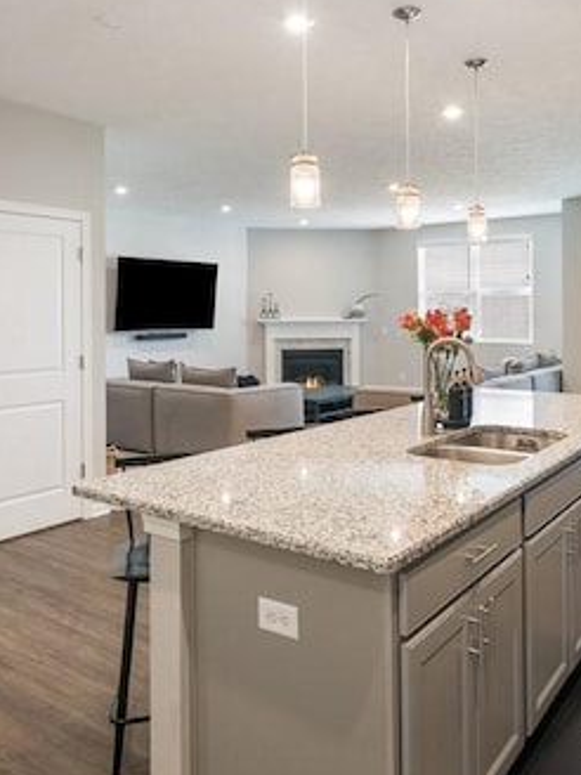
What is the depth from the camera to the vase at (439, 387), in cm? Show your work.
Edge pixels: (446, 341), (439, 427)
Actual size across the line of sight ≈ 36.7 cm
Apparent size = √((446 - 439)² + (427 - 341)²) = 86 px
Focal length ≈ 700 px
Distance = focal length × actual size / apparent size = 700 × 36.7 / 86 = 298.7 cm
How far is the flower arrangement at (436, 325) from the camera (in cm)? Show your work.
Edge pixels: (400, 327), (473, 320)
Actual size across the line of sight ≈ 31.4 cm
Apparent size = √((473 - 400)² + (327 - 320)²) = 73 px
Distance = focal length × actual size / apparent size = 700 × 31.4 / 73 = 301.1 cm
